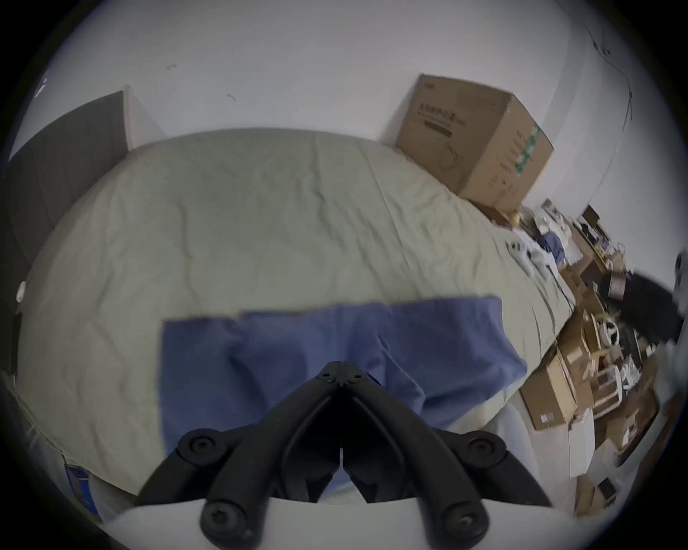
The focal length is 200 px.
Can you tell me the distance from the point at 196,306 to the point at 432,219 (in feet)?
1.590

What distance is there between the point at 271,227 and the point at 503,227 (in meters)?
0.828

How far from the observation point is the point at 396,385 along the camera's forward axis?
7.02 inches

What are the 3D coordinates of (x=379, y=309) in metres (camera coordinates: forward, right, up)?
(0.239, 0.042, -0.040)

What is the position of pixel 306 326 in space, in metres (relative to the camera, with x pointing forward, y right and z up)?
(0.198, -0.038, -0.051)

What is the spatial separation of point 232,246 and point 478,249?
1.685 feet

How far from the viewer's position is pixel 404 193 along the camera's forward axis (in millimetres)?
504

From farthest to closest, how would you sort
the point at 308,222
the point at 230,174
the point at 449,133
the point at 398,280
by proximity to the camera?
the point at 449,133
the point at 230,174
the point at 308,222
the point at 398,280

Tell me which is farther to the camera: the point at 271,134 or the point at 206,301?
the point at 271,134

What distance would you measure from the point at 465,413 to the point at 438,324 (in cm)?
12.0

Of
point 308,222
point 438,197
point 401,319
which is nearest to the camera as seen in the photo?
point 401,319

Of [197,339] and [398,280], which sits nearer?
[197,339]

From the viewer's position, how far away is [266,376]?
0.155 meters

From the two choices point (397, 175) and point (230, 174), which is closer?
point (230, 174)

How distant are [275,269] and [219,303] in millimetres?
81

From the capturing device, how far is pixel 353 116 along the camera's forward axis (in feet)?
2.810

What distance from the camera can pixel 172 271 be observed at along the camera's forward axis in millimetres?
201

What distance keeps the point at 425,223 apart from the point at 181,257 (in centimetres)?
45.6

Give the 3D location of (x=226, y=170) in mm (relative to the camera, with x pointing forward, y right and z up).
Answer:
(394, -282, 252)

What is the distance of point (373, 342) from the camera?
0.205 m

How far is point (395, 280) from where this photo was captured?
11.09 inches

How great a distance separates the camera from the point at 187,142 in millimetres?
535

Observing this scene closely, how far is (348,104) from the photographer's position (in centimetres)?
79.4
